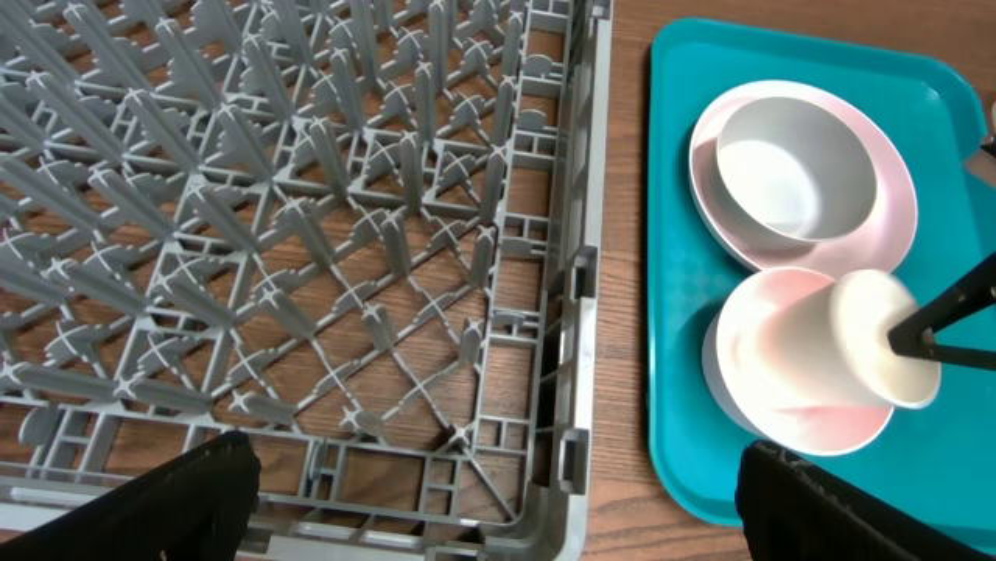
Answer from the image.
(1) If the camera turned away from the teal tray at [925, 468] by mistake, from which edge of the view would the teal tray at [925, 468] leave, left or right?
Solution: right
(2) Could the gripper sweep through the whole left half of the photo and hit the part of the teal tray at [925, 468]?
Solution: no
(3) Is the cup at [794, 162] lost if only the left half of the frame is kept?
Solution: yes
